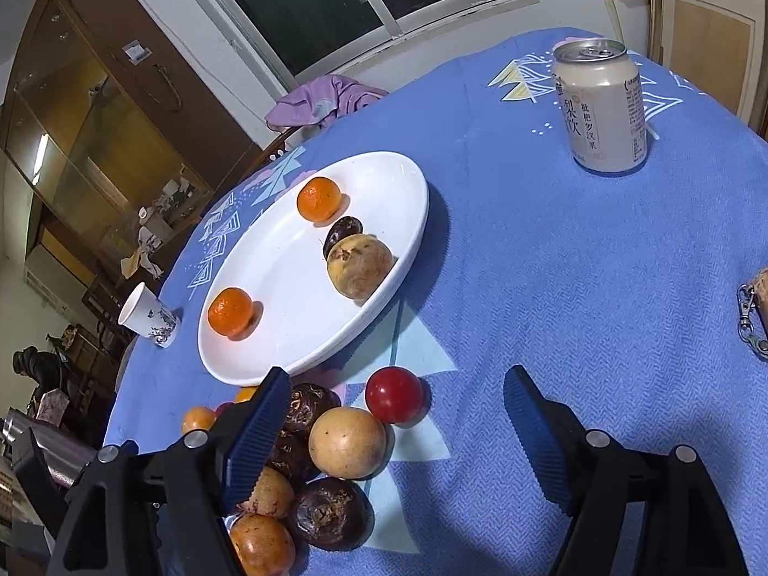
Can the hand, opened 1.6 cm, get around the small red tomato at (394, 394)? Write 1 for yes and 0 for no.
0
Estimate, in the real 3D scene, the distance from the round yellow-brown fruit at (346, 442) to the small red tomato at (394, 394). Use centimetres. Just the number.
3.5
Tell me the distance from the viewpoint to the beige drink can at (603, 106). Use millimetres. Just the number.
165
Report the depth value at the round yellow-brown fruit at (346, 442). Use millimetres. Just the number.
157
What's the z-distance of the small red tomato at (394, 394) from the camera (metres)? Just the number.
0.163
